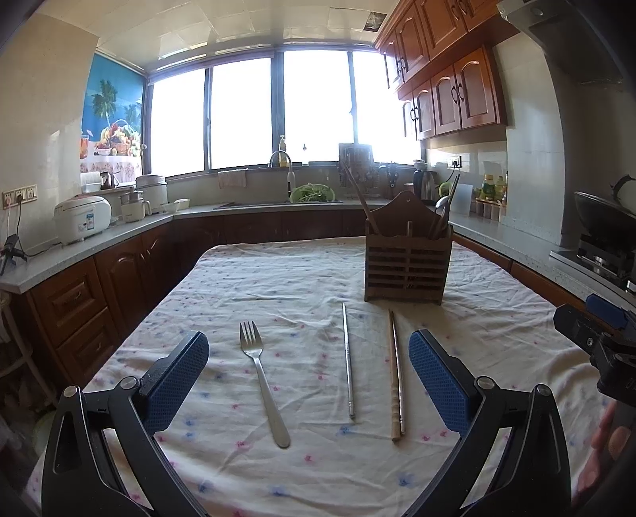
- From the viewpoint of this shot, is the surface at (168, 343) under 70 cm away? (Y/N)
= Y.
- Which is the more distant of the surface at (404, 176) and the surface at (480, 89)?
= surface at (404, 176)
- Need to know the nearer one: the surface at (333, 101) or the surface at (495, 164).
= surface at (495, 164)
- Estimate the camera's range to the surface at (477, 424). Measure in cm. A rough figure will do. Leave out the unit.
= 4
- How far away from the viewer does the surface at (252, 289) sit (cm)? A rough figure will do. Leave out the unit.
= 47
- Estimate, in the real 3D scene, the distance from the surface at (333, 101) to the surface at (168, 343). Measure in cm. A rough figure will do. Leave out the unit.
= 222
